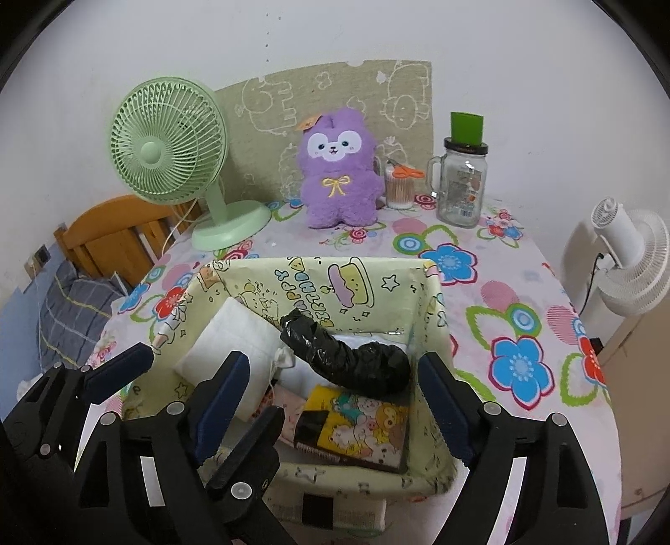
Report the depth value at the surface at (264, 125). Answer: About 43.6 cm.
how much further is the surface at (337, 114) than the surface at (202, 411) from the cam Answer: About 32.3 cm further away.
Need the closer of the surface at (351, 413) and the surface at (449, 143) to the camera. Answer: The surface at (351, 413) is in front.
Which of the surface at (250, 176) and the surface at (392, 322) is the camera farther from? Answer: The surface at (250, 176), I'd say.
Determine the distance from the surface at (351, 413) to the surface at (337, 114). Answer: 46.1 cm or so.
